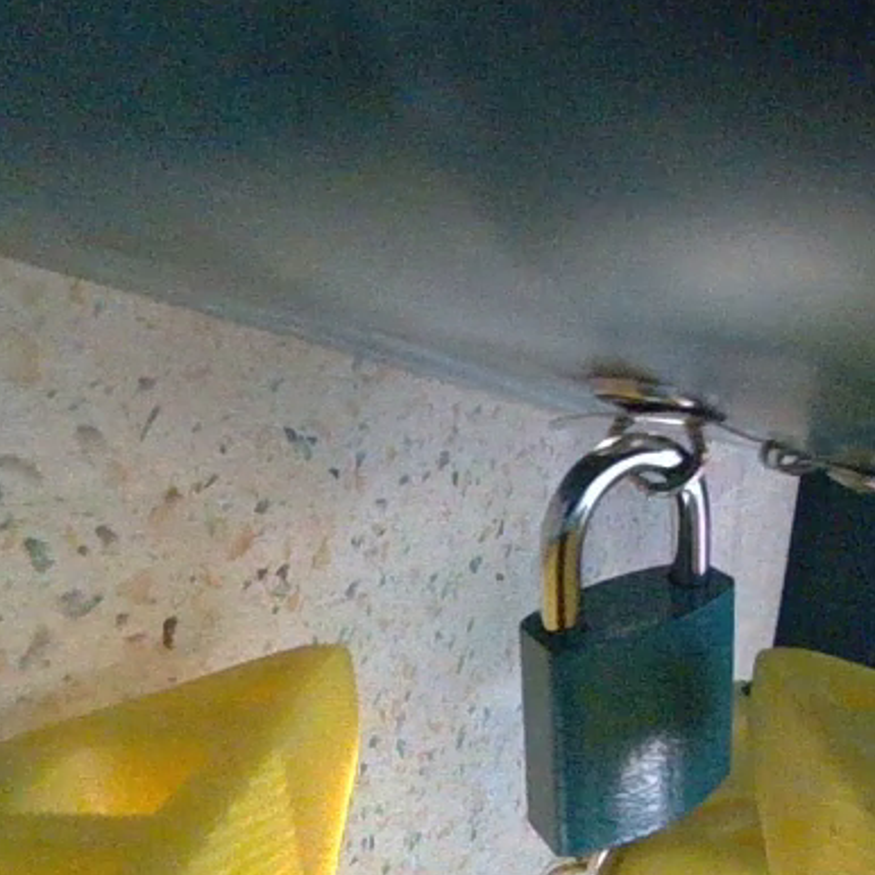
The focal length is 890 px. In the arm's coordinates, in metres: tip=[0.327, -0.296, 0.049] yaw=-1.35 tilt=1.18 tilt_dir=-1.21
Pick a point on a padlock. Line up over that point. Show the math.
Padlock: at (622, 663)
Spot straight below the gripper: (551, 690)
Offset right in the picture ~ -0.001 m
Offset up in the picture ~ 0.006 m
Picture right, in the arm's axes = (cos(yaw), sin(yaw)) = (cos(-1.35), sin(-1.35)) = (0.219, -0.976)
Picture up, in the arm's axes = (-sin(yaw), cos(yaw)) = (0.976, 0.219)
Move = offset right * picture right + offset up * picture up = -0.001 * (0.219, -0.976) + 0.006 * (0.976, 0.219) = (0.006, 0.002) m
Target = tip + move = (0.327, -0.296) + (0.006, 0.002) = (0.333, -0.294) m
Length of the move = sqrt(0.006**2 + 0.002**2) = 0.006 m
Lined up already (within 0.02 m)? 0.006 < 0.02, so yes
